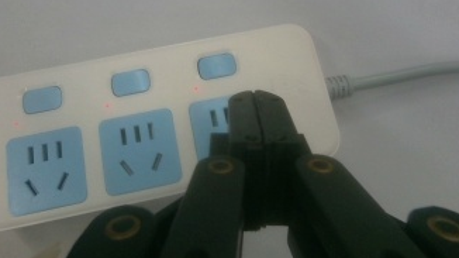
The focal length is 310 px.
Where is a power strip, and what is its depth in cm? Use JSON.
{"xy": [93, 129], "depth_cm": 14.1}
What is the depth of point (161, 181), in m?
0.136
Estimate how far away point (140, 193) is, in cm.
13.5
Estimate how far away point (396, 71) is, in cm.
16.6
